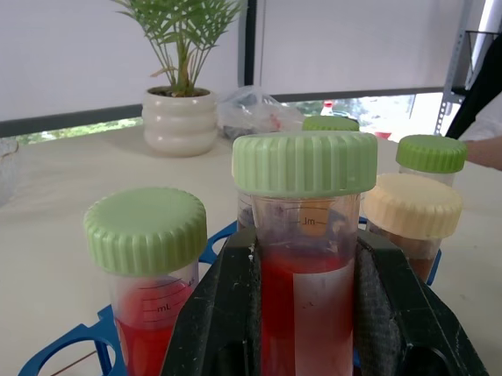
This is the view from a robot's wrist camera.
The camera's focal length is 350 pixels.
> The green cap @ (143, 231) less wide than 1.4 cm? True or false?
False
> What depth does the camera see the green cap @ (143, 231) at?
Approximately 0.088 m
